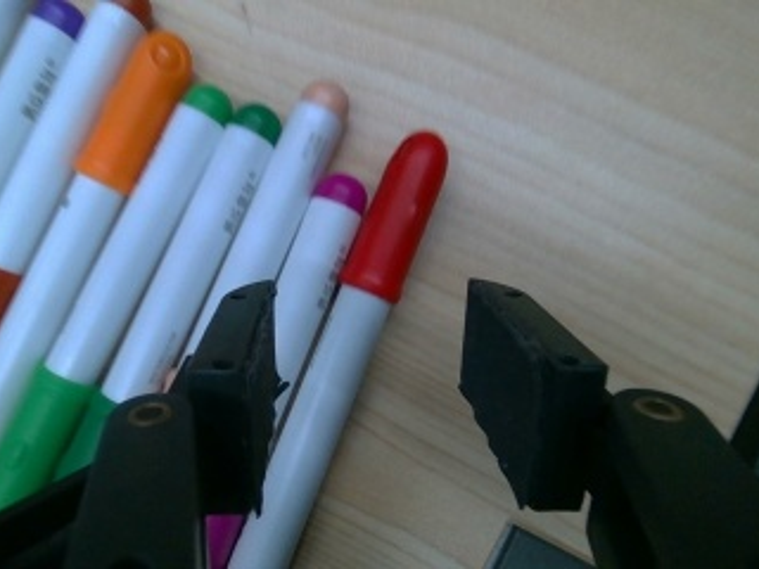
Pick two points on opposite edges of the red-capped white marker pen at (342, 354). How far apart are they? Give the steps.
Actual span ≈ 1.4 cm
Endpoints: (318, 345), (367, 364)
Span in the image = sqrt((367 - 318)^2 + (364 - 345)^2) = 53 px
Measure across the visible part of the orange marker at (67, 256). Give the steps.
Actual span ≈ 1.4 cm
Endpoints: (41, 242), (89, 268)
Span in the image = sqrt((89 - 41)^2 + (268 - 242)^2) = 55 px
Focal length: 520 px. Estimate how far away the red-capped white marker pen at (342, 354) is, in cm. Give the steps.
Depth = focal length * actual span / span in the image = 520 * 1.4 / 53 = 13.7 cm
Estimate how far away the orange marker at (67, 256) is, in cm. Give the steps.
Depth = focal length * actual span / span in the image = 520 * 1.4 / 55 = 13.2 cm
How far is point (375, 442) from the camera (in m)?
0.145
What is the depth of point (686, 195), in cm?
14.7
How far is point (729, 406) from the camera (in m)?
0.141
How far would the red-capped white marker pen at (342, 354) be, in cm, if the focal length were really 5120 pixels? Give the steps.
Depth = focal length * actual span / span in the image = 5120 * 1.4 / 53 = 135.2 cm
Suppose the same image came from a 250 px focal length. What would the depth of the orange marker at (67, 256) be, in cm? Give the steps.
Depth = focal length * actual span / span in the image = 250 * 1.4 / 55 = 6.4 cm
